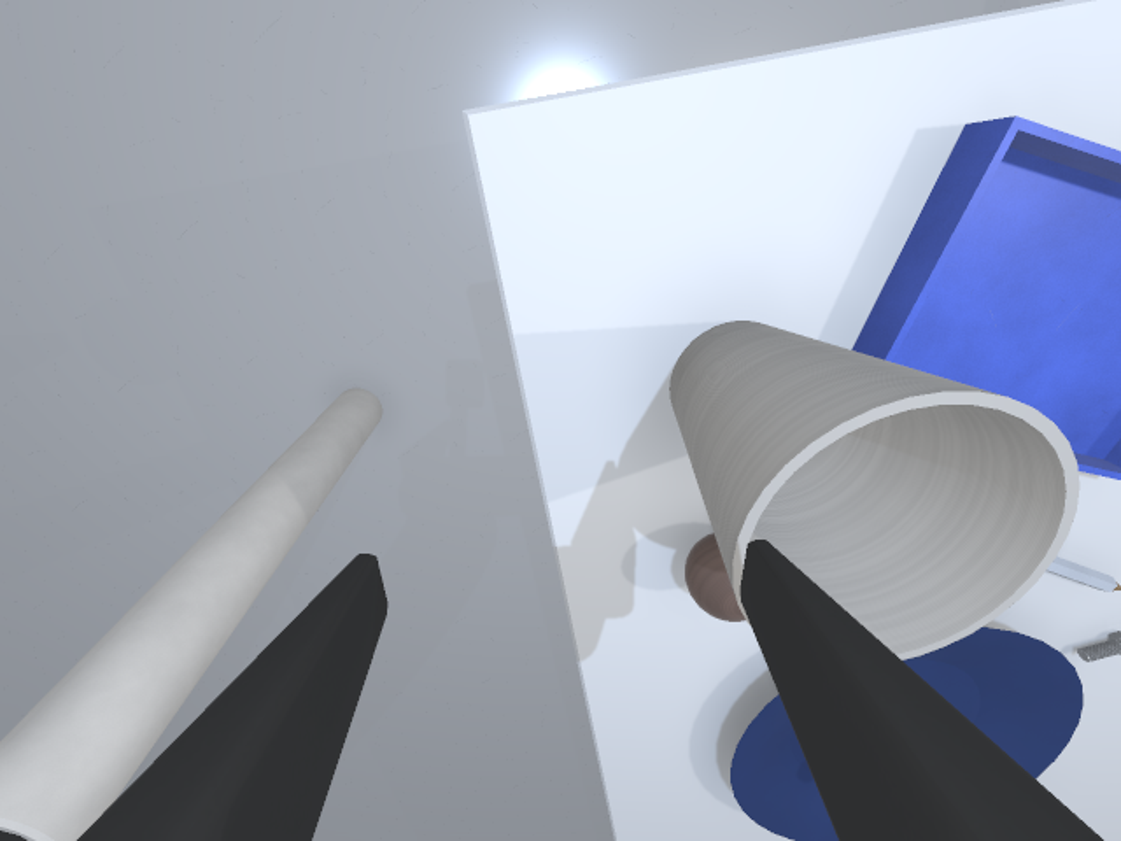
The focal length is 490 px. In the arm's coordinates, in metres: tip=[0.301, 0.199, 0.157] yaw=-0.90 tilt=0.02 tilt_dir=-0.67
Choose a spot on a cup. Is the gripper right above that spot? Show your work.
Cup: at (880, 494)
Spot straight below the gripper: (550, 376)
Gap right in the picture ≈ 0.111 m
Gap up in the picture ≈ -0.023 m
Picture right, in the arm's axes = (cos(yaw), sin(yaw)) = (cos(-0.90), sin(-0.90)) = (0.622, -0.783)
Picture up, in the arm's axes = (-sin(yaw), cos(yaw)) = (0.783, 0.622)
Move = gap right * picture right + gap up * picture up = 0.111 * (0.622, -0.783) + (-0.023) * (0.783, 0.622) = (0.051, -0.101) m
Goal = tip + move = (0.301, 0.199) + (0.051, -0.101) = (0.352, 0.098) m
Distance to move = sqrt(0.051^2 + (-0.101)^2) = 0.113 m
Lined up (within 0.02 m)? 0.113 >= 0.02, so no
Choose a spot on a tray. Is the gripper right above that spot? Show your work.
Tray: at (1018, 281)
Spot straight below the gripper: (550, 376)
Gap right in the picture ≈ 0.197 m
Gap up in the picture ≈ 0.036 m
Picture right, in the arm's axes = (cos(yaw), sin(yaw)) = (cos(-0.90), sin(-0.90)) = (0.622, -0.783)
Picture up, in the arm's axes = (-sin(yaw), cos(yaw)) = (0.783, 0.622)
Move = gap right * picture right + gap up * picture up = 0.197 * (0.622, -0.783) + 0.036 * (0.783, 0.622) = (0.151, -0.132) m
Goal = tip + move = (0.301, 0.199) + (0.151, -0.132) = (0.452, 0.067) m
Distance to move = sqrt(0.151^2 + (-0.132)^2) = 0.201 m
Lined up (within 0.02 m)? 0.201 >= 0.02, so no
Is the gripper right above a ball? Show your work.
Ball: at (712, 580)
Spot straight below the gripper: (550, 376)
Gap right in the picture ≈ 0.071 m
Gap up in the picture ≈ -0.089 m
Picture right, in the arm's axes = (cos(yaw), sin(yaw)) = (cos(-0.90), sin(-0.90)) = (0.622, -0.783)
Picture up, in the arm's axes = (-sin(yaw), cos(yaw)) = (0.783, 0.622)
Move = gap right * picture right + gap up * picture up = 0.071 * (0.622, -0.783) + (-0.089) * (0.783, 0.622) = (-0.026, -0.111) m
Goal = tip + move = (0.301, 0.199) + (-0.026, -0.111) = (0.275, 0.088) m
Distance to move = sqrt((-0.026)^2 + (-0.111)^2) = 0.114 m
Lined up (within 0.02 m)? 0.114 >= 0.02, so no
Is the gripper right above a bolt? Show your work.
Bolt: at (1102, 649)
Spot straight below the gripper: (550, 376)
Gap right in the picture ≈ 0.329 m
Gap up in the picture ≈ -0.185 m
Picture right, in the arm's axes = (cos(yaw), sin(yaw)) = (cos(-0.90), sin(-0.90)) = (0.622, -0.783)
Picture up, in the arm's axes = (-sin(yaw), cos(yaw)) = (0.783, 0.622)
Move = gap right * picture right + gap up * picture up = 0.329 * (0.622, -0.783) + (-0.185) * (0.783, 0.622) = (0.060, -0.373) m
Goal = tip + move = (0.301, 0.199) + (0.060, -0.373) = (0.361, -0.174) m
Distance to move = sqrt(0.060^2 + (-0.373)^2) = 0.378 m
Lined up (within 0.02 m)? 0.378 >= 0.02, so no
